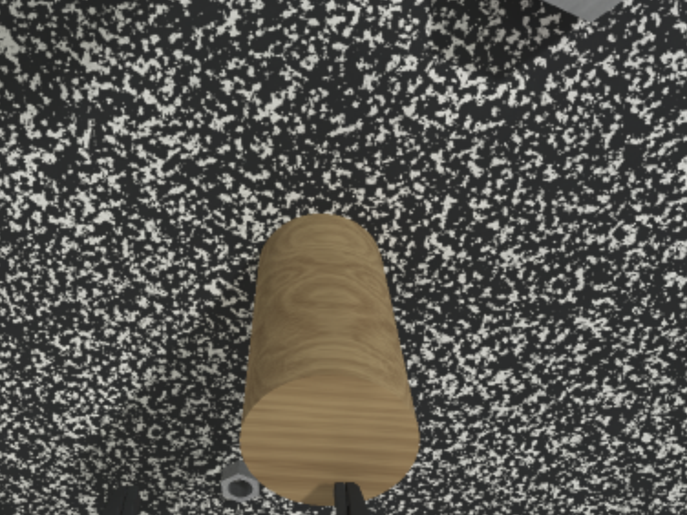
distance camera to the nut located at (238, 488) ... 23 cm
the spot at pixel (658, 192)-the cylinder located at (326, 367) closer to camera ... The cylinder located at (326, 367)
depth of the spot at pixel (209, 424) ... 22 cm
